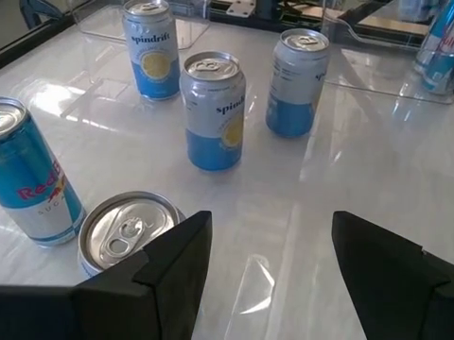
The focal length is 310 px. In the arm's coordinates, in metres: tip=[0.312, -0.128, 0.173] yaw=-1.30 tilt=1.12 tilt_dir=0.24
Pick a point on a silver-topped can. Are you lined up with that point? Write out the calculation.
Silver-topped can: at (136, 215)
Going straight down, the gripper lands: below the image
Error right in the image ≈ -0.073 m
Error up in the image ≈ 0.044 m
Image right, in the arm's axes = (cos(yaw), sin(yaw)) = (cos(-1.30), sin(-1.30)) = (0.267, -0.964)
Image up, in the arm's axes = (-sin(yaw), cos(yaw)) = (0.964, 0.267)
Move = error right × image right + error up × image up = -0.073 × (0.267, -0.964) + 0.044 × (0.964, 0.267) = (0.023, 0.082) m
Target = tip + move = (0.312, -0.128) + (0.023, 0.082) = (0.335, -0.046) m
Distance to move = √(0.023² + 0.082²) = 0.085 m
Lined up (within 0.02 m)? 0.085 ≥ 0.02, so no
